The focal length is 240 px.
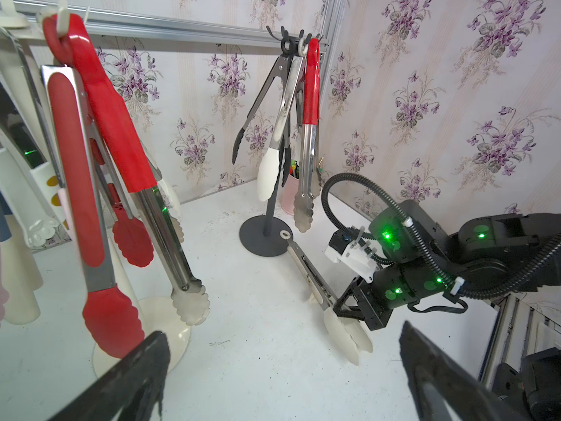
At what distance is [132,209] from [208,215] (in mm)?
391

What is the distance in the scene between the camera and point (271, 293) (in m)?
0.49

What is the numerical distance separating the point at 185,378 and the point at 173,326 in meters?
0.08

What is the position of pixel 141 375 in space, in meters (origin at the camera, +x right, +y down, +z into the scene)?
(-0.046, 0.051, 0.080)

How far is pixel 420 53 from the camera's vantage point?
1.918 feet

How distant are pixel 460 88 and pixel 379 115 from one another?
0.20 meters

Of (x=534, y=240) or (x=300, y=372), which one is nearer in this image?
(x=534, y=240)

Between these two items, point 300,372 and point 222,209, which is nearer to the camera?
point 300,372

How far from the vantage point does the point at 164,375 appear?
9.5 cm

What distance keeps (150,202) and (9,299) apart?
14.6cm

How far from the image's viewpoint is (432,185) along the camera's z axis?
655 mm

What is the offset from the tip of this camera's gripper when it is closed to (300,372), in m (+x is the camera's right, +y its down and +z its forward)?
(0.032, 0.202, 0.298)

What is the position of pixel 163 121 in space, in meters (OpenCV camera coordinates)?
(-0.276, -0.199, 0.563)

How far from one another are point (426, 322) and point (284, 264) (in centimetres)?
32.4

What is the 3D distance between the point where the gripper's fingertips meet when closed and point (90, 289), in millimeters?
161

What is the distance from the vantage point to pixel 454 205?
24.81 inches

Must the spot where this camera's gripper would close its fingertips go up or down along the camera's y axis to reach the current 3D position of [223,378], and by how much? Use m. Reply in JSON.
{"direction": "down", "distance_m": 0.195}

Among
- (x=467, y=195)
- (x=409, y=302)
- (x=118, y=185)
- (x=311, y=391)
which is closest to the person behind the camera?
(x=118, y=185)

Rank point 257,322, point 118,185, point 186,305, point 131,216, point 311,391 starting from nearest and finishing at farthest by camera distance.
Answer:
point 118,185
point 131,216
point 186,305
point 311,391
point 257,322

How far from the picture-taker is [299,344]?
42.7cm

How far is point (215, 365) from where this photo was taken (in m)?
0.39

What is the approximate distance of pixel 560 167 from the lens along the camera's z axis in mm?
469

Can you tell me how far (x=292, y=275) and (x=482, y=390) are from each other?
0.48 meters

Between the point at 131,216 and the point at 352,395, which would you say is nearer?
the point at 131,216

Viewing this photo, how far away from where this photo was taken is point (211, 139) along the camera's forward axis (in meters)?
0.67

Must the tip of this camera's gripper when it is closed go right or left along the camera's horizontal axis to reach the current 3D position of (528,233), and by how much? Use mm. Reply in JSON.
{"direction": "right", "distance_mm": 256}

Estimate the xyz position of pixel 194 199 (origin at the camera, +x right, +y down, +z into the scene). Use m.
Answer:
(-0.261, -0.031, 0.722)
